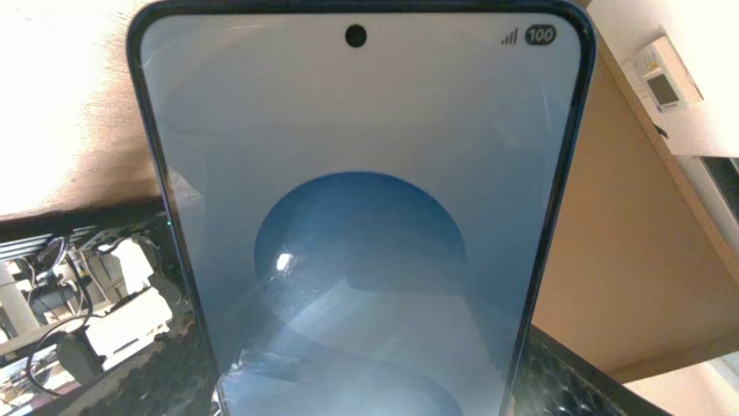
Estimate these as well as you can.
[request] how far are the fingertips from the phone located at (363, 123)?
[reply] About 5.6 centimetres from the phone.
